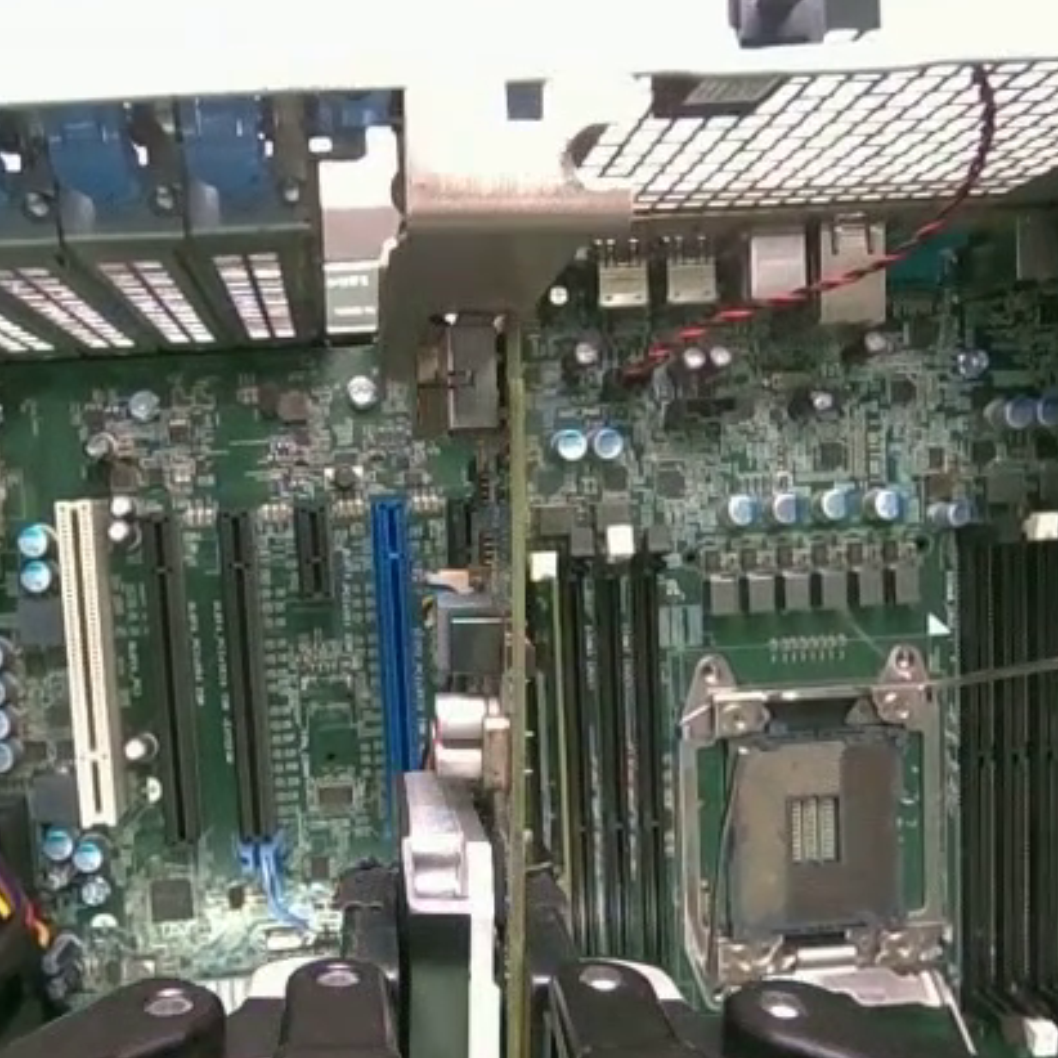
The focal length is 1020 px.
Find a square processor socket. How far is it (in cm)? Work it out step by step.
Pixel: (817, 801)
Edges: (814, 736), (822, 929)
Span in pixels = sqrt((822 - 814)**2 + (929 - 736)**2) = 193 px
Actual span ~ 5.6 cm
Distance from the camera = focal length * actual span / span in pixels = 1020 * 5.6 / 193 = 29.6 cm
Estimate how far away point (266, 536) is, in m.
0.28
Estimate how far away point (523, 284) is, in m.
0.12
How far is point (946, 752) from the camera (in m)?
0.29
